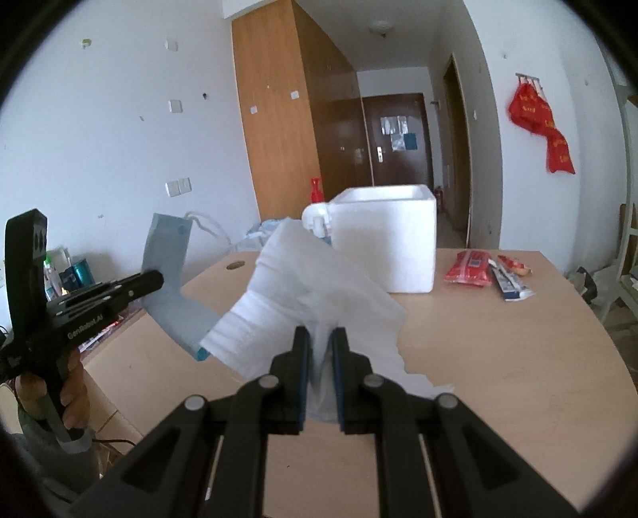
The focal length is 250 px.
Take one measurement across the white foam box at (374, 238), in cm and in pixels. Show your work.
Physical size ≈ 16.7 cm
Opposite edges: (331, 238), (436, 238)
Size in the image = 436 - 331 = 105 px
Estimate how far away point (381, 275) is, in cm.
39.9
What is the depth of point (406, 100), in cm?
299.7
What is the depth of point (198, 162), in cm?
129.9
